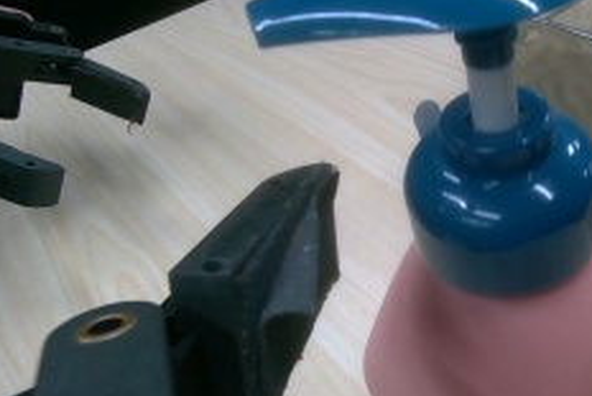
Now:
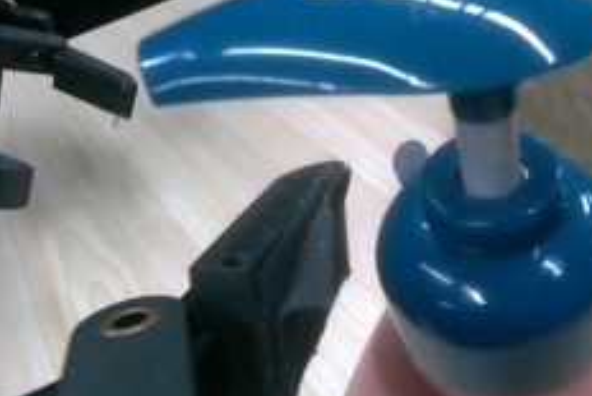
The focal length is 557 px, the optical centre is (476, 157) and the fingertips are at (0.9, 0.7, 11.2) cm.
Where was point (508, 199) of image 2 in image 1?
[509, 133]
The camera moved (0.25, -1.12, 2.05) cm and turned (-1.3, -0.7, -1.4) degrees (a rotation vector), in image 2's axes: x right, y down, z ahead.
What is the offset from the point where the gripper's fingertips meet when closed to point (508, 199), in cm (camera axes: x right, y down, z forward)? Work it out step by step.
In image 1: (509, 133)
Lens distortion: small
Corrected for the turn = (509, 133) rotated by (1.3, 0.7, 1.4) degrees = (517, 121)
Disparity in y = 121 - 199 = -78 px
Pixels from centre = 121 - 157 = -36 px
Depth = (focal length × move down - pixels from centre × move ahead) / disparity = (557 × (-1.12) - (-36) × 2.05) / (-78) = (-623.84 - (-73.8)) / (-78) = -550.04 / (-78) = 7.1 cm
Right of the camera = (x - centre x) × depth / focal length = (508 - 476) × 7.1 / 557 = 0.4 cm
Down from the camera = (y - centre y) × depth / focal length = (199 - 157) × 7.1 / 557 = 0.5 cm
Offset = (right, down, depth) - fingertips = (0.4, 0.5, 7.1) - (0.9, 0.7, 11.2) = (-0.5, -0.2, -4.1) cm
Between the fingers? maybe
